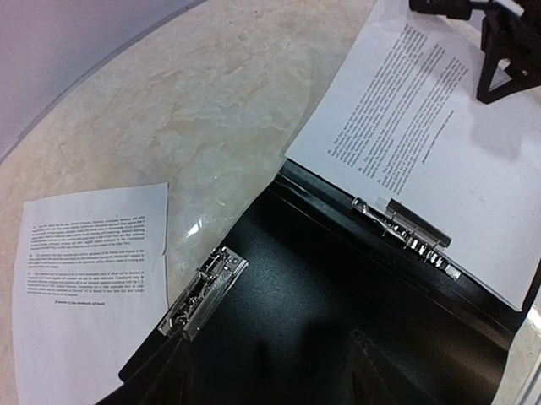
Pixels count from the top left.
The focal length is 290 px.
Relative to the camera, the spine clip at <406, 229> sits at a depth of 239 millimeters.
Between point <18, 217> and point <79, 383>, the one more in the foreground is point <79, 383>.
In this image, point <142, 184> is behind point <371, 284> by roughly 52 millimeters.
Compared with point <496, 285>, point <277, 65> is farther from the lens by 135 millimeters.
From where the picture was taken, point <59, 127> is about 328 millimeters away.
As the crow flies, the spine clip at <406, 229> to point <142, 184> is 266 millimeters.
The distance separating point <277, 65> and point <59, 127> is roughly 317 millimeters.
